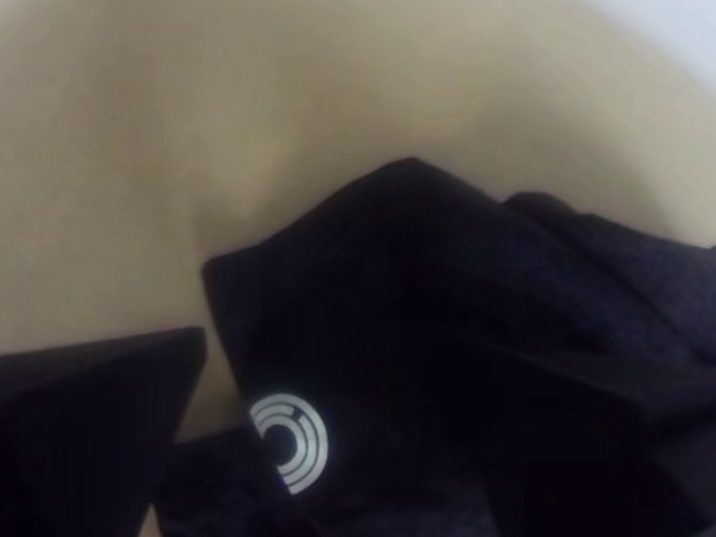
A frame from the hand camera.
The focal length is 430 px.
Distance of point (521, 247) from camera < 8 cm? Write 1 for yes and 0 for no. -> 0
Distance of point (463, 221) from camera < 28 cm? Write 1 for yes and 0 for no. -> 1
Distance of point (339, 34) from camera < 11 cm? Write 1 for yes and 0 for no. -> 0
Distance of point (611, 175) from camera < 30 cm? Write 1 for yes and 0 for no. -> 1
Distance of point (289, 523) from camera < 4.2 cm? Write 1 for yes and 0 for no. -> 0
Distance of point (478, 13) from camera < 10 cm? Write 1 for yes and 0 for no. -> 0
